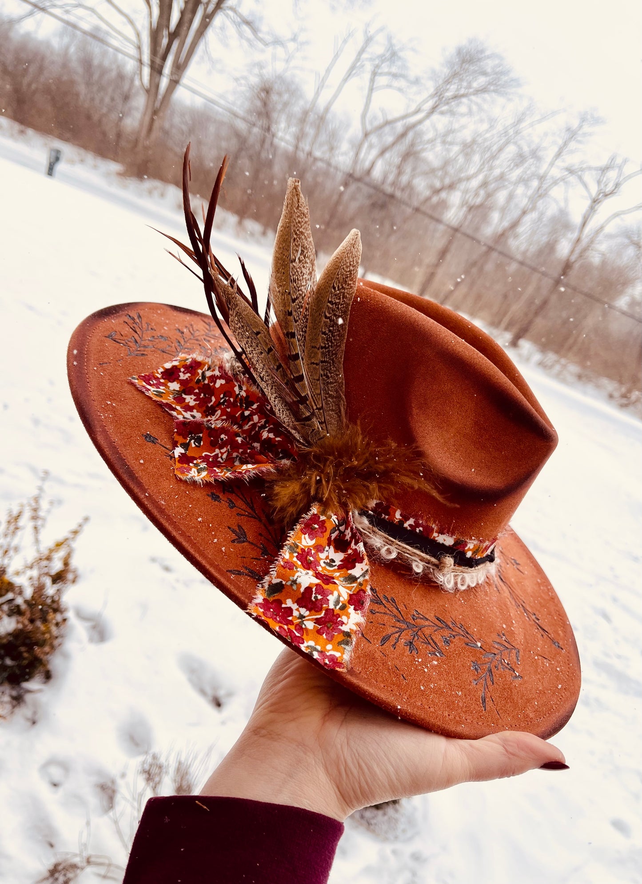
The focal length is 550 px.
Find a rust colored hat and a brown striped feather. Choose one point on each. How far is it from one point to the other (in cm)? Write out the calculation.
Rust colored hat: at (342, 480), depth ≈ 30.7 cm
Brown striped feather: at (293, 277), depth ≈ 29.9 cm
Offset across the image ≈ 11.5 cm
Depth offset = 30.7 - 29.9 = 0.8 cm
Distance = sqrt(offset across the image^2 + depth offset^2) = sqrt(11.5^2 + 0.8^2) = 11.5 cm
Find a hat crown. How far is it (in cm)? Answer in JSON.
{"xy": [445, 407], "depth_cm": 31.1}
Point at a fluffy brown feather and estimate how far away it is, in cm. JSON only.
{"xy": [345, 475], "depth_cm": 30.8}
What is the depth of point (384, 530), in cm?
31.9
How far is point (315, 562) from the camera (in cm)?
28.6
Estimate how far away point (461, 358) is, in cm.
30.6
